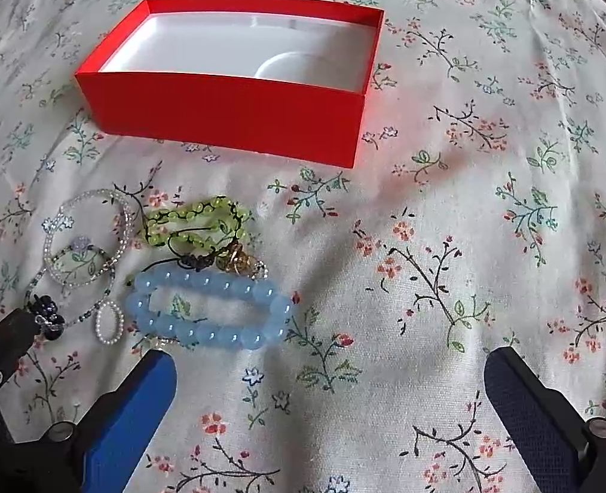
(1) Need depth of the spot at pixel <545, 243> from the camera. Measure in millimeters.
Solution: 179 mm
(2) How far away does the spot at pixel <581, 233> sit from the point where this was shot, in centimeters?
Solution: 18.0 cm
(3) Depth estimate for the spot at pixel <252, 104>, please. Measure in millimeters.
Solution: 178 mm
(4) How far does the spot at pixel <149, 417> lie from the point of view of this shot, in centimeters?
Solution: 8.7 cm
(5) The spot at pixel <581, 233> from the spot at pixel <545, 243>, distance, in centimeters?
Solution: 3.3 cm
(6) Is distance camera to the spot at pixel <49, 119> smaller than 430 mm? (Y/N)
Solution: Y
